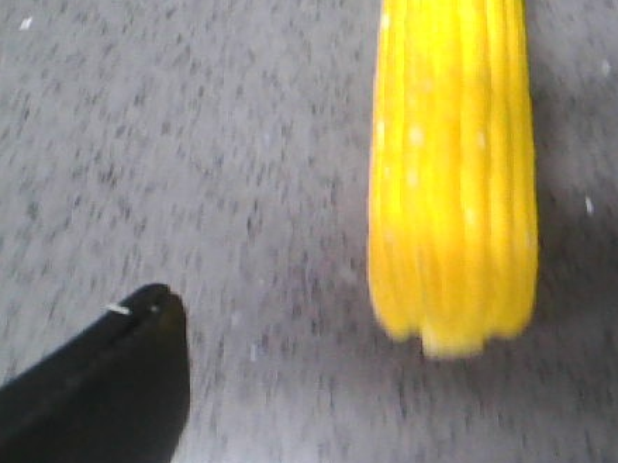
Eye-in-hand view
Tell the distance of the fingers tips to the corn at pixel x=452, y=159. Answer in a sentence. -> From the fingertips, the distance to the corn comes to 8.7 cm.
